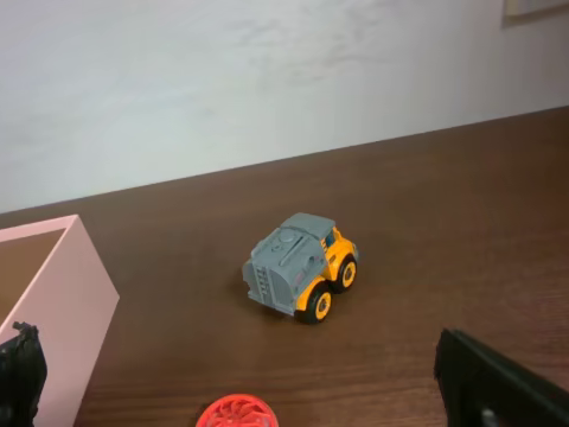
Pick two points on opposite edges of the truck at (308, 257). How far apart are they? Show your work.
Physical span ≈ 8.3 cm
Edge pixels: (270, 306), (334, 226)
Apparent span = √((334 − 270)² + (306 − 226)²) = 102 px
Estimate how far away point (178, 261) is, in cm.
43.1
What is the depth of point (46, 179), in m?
0.658
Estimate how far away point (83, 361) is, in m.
0.311
